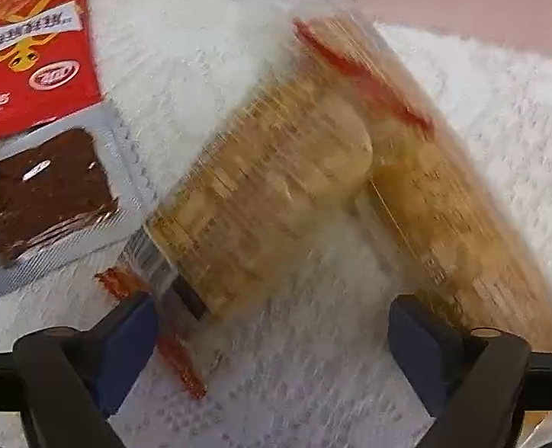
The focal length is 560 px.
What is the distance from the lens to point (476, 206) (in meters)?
0.16

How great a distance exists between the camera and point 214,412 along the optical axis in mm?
161

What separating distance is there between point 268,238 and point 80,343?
65mm

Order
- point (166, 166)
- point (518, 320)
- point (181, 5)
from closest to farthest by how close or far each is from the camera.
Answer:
point (518, 320)
point (166, 166)
point (181, 5)

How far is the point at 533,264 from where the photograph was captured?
0.486 ft

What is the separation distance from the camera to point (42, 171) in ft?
0.67

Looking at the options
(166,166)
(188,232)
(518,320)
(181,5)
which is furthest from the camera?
(181,5)

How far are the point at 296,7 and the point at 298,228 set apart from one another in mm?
142

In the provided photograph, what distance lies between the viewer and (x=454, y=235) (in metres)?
0.15

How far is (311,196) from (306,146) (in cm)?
1.3

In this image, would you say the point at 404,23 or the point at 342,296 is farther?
the point at 404,23

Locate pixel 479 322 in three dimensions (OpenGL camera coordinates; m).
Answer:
(0.052, -0.026, -0.140)

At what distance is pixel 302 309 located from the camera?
175 millimetres

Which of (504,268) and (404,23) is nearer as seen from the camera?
(504,268)

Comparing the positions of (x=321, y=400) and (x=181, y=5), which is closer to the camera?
(x=321, y=400)

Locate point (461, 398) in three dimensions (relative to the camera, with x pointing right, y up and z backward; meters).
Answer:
(0.026, -0.025, -0.075)

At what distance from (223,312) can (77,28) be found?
15.8 centimetres

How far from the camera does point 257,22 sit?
24.5 centimetres

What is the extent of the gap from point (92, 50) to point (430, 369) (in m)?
0.21

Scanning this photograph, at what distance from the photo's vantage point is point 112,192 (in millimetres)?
202

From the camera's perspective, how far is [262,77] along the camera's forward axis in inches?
8.93

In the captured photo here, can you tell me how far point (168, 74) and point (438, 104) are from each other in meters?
0.11

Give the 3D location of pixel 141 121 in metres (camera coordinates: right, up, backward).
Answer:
(-0.053, 0.040, -0.221)
